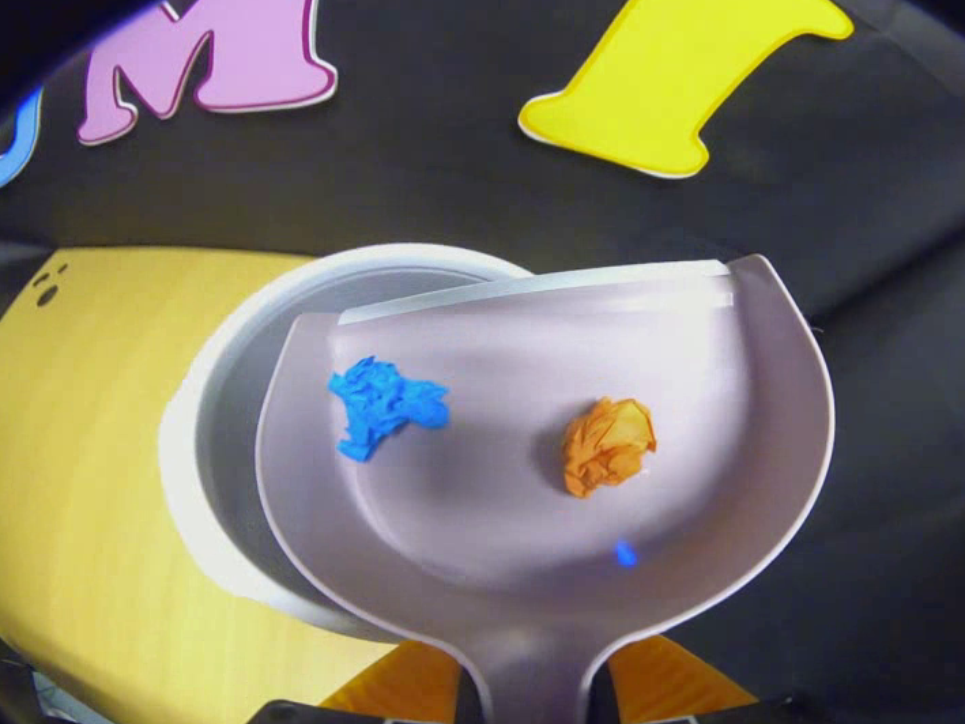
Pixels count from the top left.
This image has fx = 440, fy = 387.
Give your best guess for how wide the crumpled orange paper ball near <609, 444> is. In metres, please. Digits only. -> 0.035
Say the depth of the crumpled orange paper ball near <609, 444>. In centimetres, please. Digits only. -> 15.2
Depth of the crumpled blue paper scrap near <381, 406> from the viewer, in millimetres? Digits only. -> 170
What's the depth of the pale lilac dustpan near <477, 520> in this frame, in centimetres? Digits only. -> 15.8
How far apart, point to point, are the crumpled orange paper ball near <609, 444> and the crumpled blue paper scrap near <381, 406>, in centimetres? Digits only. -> 9.2
